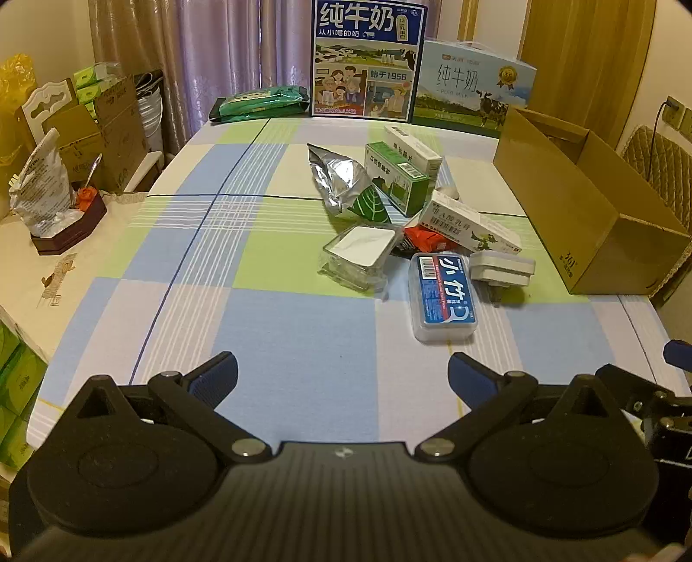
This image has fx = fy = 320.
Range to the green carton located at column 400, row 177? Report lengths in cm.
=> roughly 40.1 centimeters
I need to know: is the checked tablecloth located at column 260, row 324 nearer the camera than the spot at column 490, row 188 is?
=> yes
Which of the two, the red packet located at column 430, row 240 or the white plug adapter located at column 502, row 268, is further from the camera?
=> the red packet
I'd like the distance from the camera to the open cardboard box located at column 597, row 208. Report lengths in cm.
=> roughly 28.0 centimeters
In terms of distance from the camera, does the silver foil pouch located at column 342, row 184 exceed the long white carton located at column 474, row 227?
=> yes
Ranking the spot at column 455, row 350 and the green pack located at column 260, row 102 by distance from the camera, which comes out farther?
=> the green pack located at column 260, row 102
